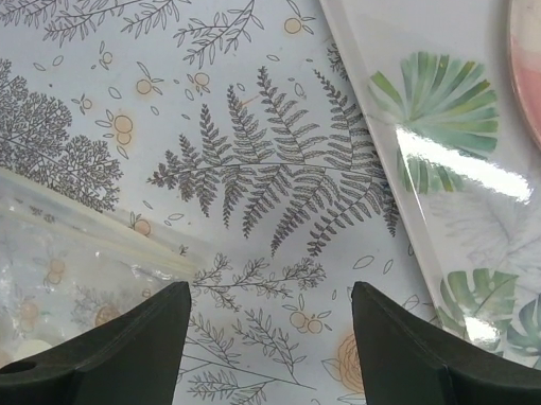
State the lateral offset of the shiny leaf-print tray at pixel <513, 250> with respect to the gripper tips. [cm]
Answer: Estimate: 12.5 centimeters right.
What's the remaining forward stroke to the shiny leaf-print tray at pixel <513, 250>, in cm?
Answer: Approx. 5.2 centimeters.
